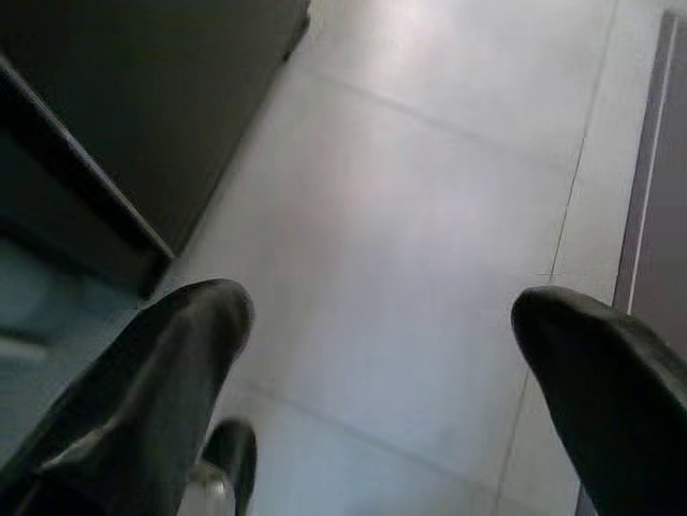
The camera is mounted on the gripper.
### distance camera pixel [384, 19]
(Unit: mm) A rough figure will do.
871mm

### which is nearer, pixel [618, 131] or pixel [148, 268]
pixel [148, 268]

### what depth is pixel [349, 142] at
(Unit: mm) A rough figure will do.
795mm

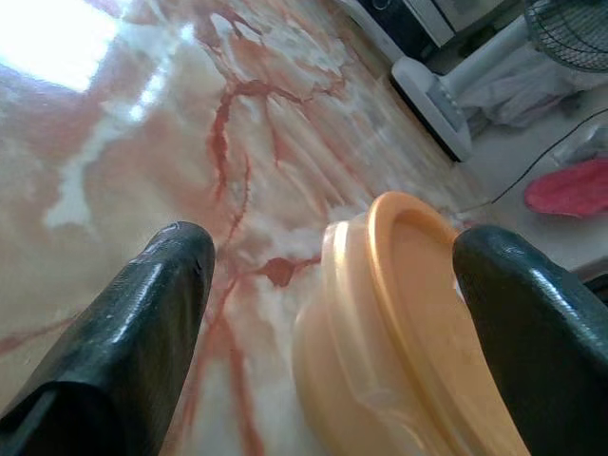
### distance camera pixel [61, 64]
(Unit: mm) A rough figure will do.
157mm

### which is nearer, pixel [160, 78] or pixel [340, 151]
pixel [160, 78]

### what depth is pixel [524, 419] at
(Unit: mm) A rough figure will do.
74mm

